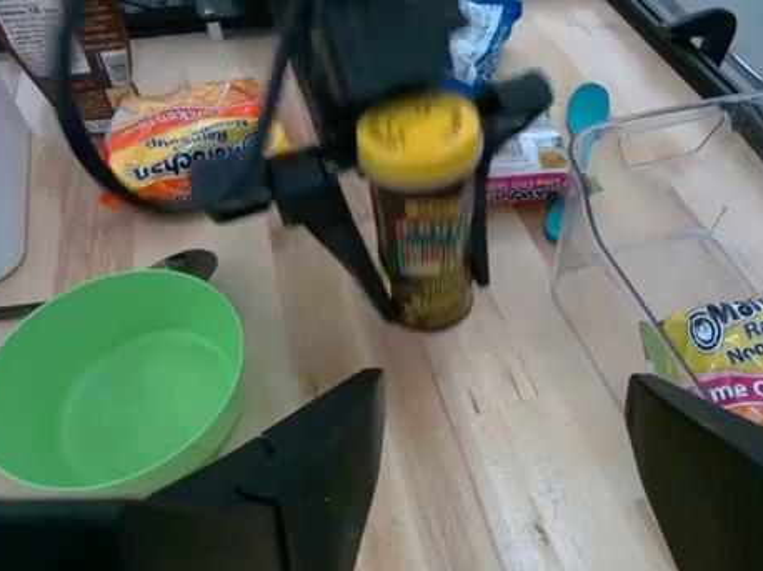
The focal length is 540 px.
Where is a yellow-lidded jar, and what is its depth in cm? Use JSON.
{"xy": [418, 132], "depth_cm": 20.4}
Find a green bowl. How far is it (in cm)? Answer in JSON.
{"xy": [109, 407], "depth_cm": 29.3}
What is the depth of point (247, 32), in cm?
52.5
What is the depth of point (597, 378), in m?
0.326
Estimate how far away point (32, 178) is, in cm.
39.4
